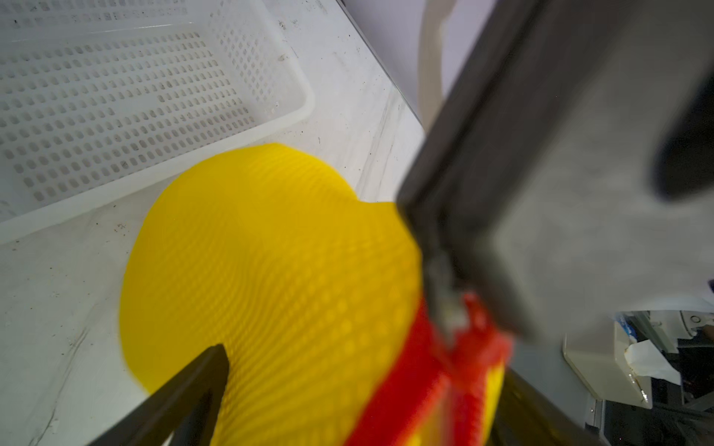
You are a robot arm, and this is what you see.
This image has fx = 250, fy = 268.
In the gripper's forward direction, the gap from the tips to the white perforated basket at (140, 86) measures 12 inches.
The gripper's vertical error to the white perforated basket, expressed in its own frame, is 3 inches up.
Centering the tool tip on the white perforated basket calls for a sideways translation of 11 inches to the left.
